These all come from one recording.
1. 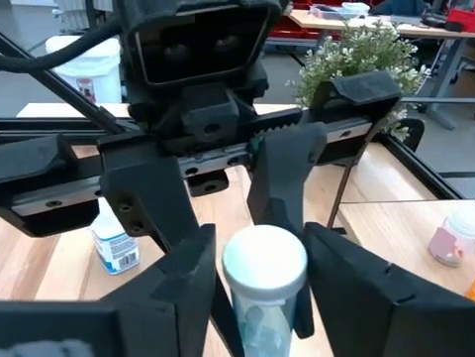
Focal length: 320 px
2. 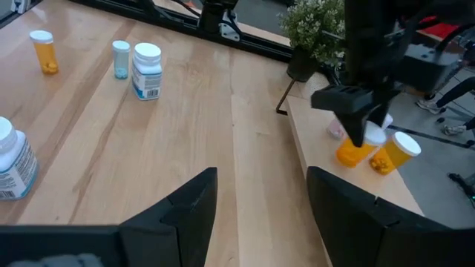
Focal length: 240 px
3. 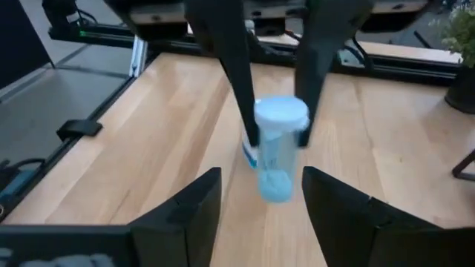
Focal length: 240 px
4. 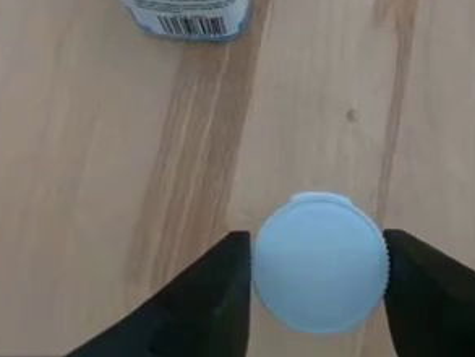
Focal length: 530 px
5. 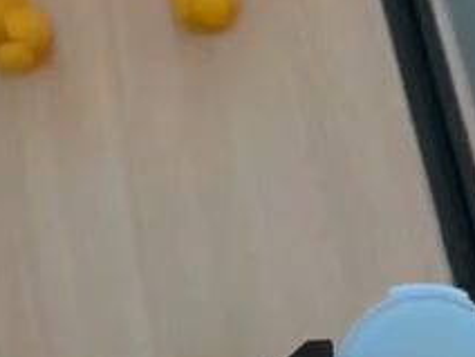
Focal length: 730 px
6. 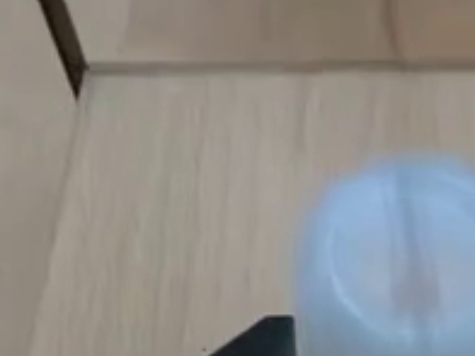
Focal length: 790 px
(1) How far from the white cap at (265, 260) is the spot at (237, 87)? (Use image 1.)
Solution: approx 77 mm
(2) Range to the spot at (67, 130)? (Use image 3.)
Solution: I'd say 346 mm.
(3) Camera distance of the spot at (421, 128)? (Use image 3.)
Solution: Maybe 383 mm.
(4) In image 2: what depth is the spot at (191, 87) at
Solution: Somewhere near 476 mm.
